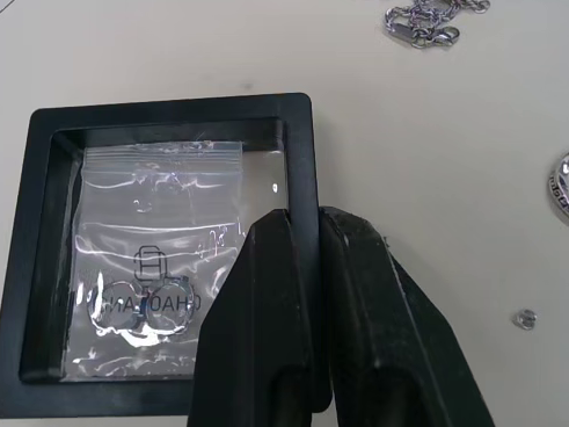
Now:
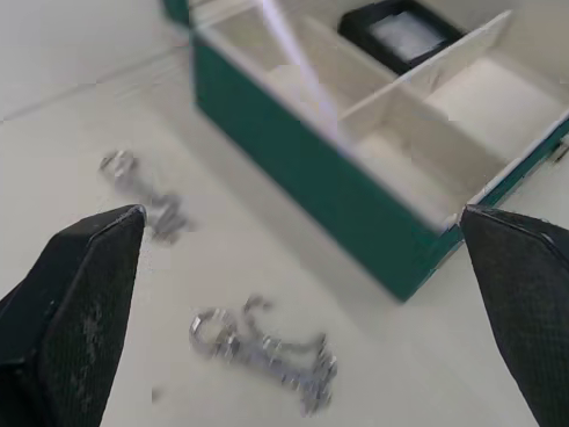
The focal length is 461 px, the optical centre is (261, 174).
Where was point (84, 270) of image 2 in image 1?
on the gripper
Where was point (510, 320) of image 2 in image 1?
on the gripper
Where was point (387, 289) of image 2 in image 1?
out of view
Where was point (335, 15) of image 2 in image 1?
out of view
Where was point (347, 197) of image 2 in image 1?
out of view
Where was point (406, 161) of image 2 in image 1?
out of view
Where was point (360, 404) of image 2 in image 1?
out of view
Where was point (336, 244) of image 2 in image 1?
out of view
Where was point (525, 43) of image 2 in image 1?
out of view
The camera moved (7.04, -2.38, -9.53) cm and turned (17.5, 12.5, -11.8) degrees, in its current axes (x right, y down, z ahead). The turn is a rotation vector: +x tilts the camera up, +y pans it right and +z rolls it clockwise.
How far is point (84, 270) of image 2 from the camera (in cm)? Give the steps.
In image 1: it moves with the camera, so can't triangulate
Depth ≈ 6.9 cm
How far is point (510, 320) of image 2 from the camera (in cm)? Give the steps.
In image 1: it moves with the camera, so can't triangulate
Depth ≈ 8.2 cm
